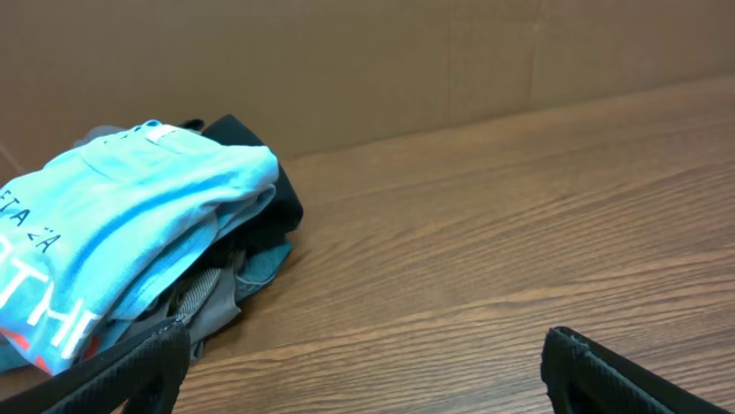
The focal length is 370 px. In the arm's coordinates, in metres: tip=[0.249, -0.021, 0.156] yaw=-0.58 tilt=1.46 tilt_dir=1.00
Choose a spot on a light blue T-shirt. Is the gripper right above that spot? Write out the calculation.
Light blue T-shirt: pixel (113, 217)
Going straight down, the gripper lands: below the picture
Gap right in the picture ≈ -0.177 m
Gap up in the picture ≈ 0.142 m
Picture right, in the arm's axes = (cos(yaw), sin(yaw)) = (cos(-0.58), sin(-0.58)) = (0.836, -0.548)
Picture up, in the arm's axes = (-sin(yaw), cos(yaw)) = (0.548, 0.836)
Move = gap right × picture right + gap up × picture up = -0.177 × (0.836, -0.548) + 0.142 × (0.548, 0.836) = (-0.070, 0.216) m
Goal = tip + move = (0.249, -0.021) + (-0.070, 0.216) = (0.179, 0.195) m
Length of the move = √((-0.070)² + 0.216²) = 0.227 m
Lined up (within 0.02 m)? 0.227 ≥ 0.02, so no
